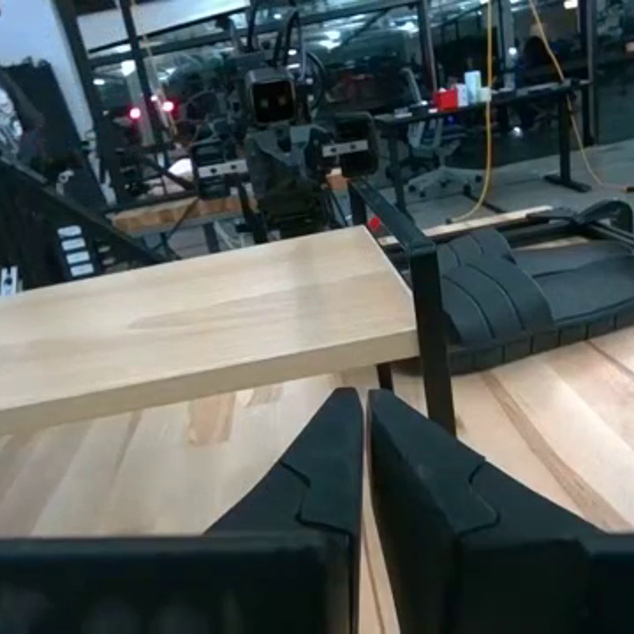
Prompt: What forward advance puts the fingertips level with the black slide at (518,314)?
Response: 354 mm

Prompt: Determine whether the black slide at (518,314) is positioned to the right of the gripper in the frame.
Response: Yes

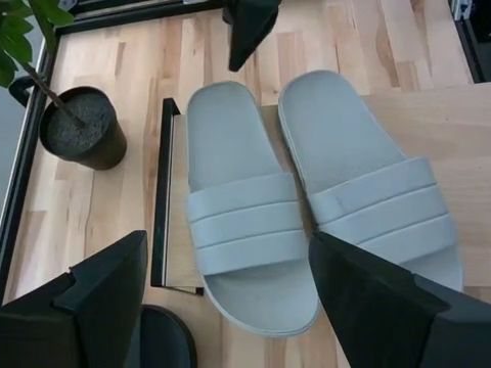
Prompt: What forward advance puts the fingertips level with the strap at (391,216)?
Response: 137 mm

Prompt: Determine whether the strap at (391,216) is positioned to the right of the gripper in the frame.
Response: Yes

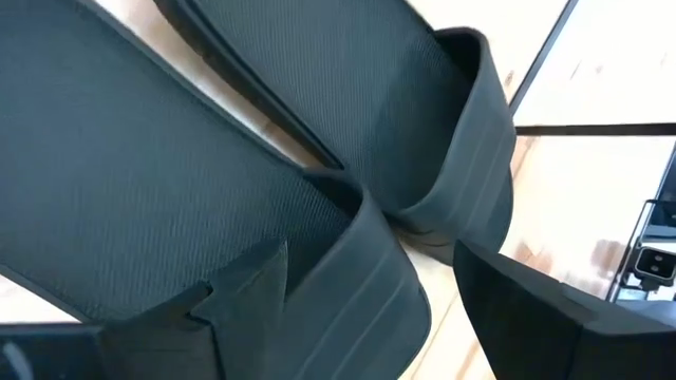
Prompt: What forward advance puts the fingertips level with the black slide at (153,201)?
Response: 16 mm

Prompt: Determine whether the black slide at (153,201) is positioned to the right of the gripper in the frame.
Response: No

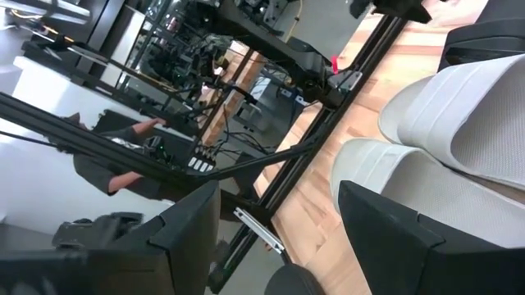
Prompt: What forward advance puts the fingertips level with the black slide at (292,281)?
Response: 161 mm

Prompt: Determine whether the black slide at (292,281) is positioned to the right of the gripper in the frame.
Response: Yes

